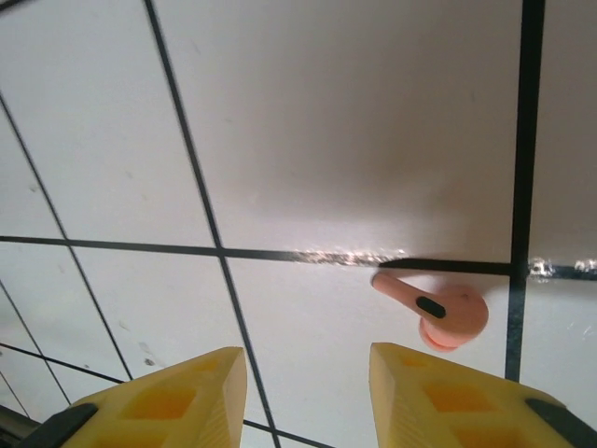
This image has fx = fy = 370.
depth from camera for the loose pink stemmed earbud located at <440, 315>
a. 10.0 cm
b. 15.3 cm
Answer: a
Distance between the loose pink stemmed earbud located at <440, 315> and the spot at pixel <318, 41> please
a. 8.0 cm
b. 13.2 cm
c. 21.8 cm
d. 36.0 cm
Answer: a
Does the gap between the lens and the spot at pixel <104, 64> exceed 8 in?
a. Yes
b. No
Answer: b
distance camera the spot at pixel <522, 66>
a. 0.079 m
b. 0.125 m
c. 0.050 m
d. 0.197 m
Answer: a
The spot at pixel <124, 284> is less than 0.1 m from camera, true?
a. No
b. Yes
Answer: a
